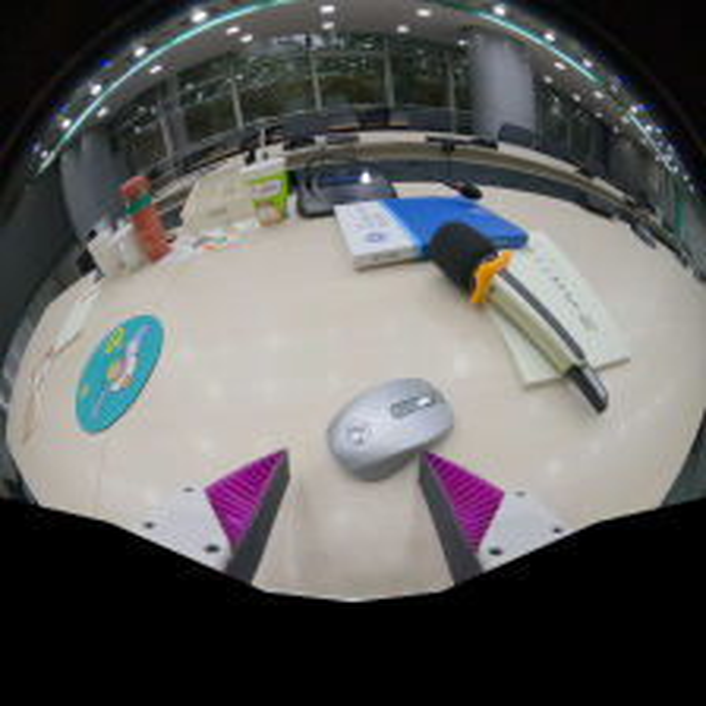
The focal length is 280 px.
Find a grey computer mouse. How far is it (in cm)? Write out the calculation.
Position in the image: (386, 423)
Edge pixels: (365, 395), (411, 459)
Apparent size = √((411 − 365)² + (459 − 395)²) = 79 px
True size ≈ 5.8 cm
Depth = focal length × true size ÷ apparent size = 280 × 5.8 ÷ 79 = 20.6 cm
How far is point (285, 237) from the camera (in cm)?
45.4
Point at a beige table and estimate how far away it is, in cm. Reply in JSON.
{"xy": [269, 348], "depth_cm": 28.6}
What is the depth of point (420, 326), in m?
0.29
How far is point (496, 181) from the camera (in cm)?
286.2
